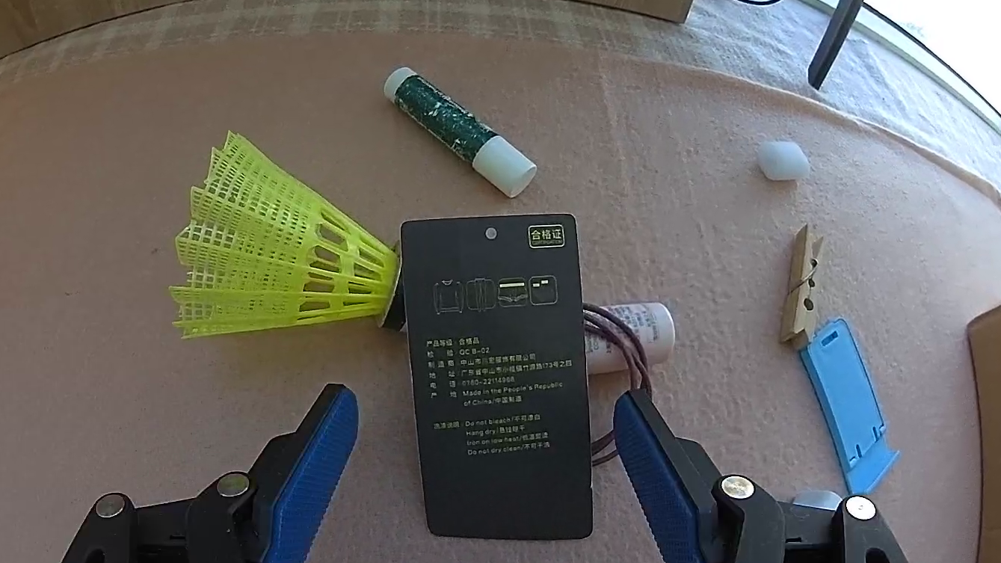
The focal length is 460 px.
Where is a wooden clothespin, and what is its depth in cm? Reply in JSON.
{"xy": [797, 331], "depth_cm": 15.1}
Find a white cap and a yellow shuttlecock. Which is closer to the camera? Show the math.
White cap: pixel (498, 158), depth ≈ 16.1 cm
Yellow shuttlecock: pixel (265, 250), depth ≈ 10.2 cm
Comparison: 10.2 < 16.1
Closer to the camera: yellow shuttlecock
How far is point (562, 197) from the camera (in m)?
0.173
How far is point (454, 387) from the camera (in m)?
0.123
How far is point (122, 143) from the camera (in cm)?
16.1
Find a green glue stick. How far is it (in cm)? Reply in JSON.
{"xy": [456, 128], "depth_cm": 16.4}
